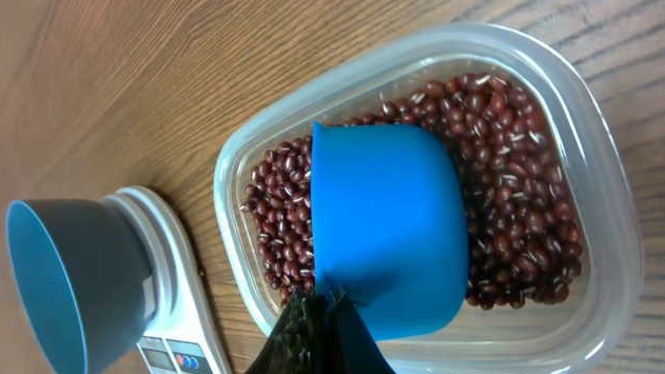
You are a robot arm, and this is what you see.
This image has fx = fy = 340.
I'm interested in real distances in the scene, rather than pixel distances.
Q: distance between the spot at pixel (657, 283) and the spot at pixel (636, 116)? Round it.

The segment joining the spot at pixel (657, 283) and the spot at pixel (636, 116) has a length of 7 centimeters.

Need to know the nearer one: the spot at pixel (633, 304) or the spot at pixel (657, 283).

Looking at the spot at pixel (633, 304) and the spot at pixel (657, 283), the camera sits closer to the spot at pixel (633, 304).

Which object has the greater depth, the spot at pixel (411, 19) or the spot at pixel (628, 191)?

For the spot at pixel (411, 19) versus the spot at pixel (628, 191), the deeper object is the spot at pixel (411, 19).

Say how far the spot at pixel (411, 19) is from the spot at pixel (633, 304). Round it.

Taking depth into account, the spot at pixel (411, 19) and the spot at pixel (633, 304) are 15 centimeters apart.

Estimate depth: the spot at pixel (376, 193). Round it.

In this image, the depth of the spot at pixel (376, 193) is roughly 11 centimeters.

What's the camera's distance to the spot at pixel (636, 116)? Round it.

The camera is separated from the spot at pixel (636, 116) by 13 centimeters.

